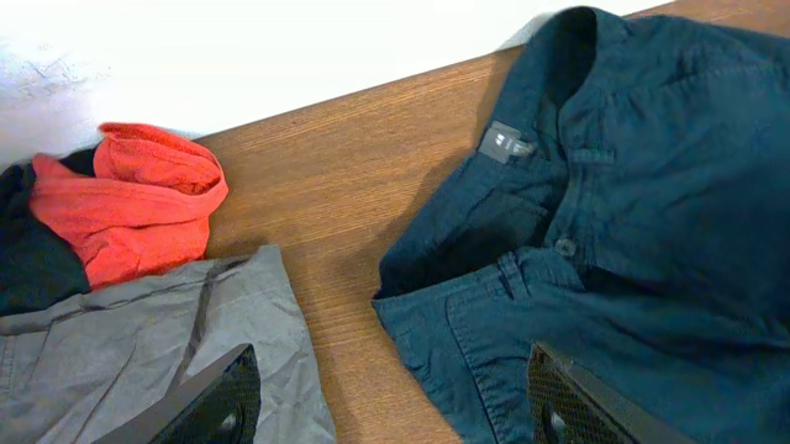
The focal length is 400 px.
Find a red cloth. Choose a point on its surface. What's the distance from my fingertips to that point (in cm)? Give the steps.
Where the fingertips would meet: pixel (391, 364), depth ≈ 9.5 cm
Red cloth: pixel (127, 215), depth ≈ 39.1 cm
Ahead = object depth − fingertip depth = 39.1 − 9.5 = 29.6 cm
Right of the fingertips ≈ -26.3 cm
Down from the fingertips ≈ -4.2 cm
Distance = √(ahead² + right² + down²) = √(29.6² + (-26.3)² + (-4.2)²) = 39.8 cm
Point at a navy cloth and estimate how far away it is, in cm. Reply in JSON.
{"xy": [599, 247], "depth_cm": 34.9}
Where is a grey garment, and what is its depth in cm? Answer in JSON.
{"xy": [96, 353], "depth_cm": 34.5}
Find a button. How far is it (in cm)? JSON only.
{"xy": [565, 247], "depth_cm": 34.8}
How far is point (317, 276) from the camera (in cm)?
39.0
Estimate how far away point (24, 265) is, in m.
0.375
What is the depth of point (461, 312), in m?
0.339
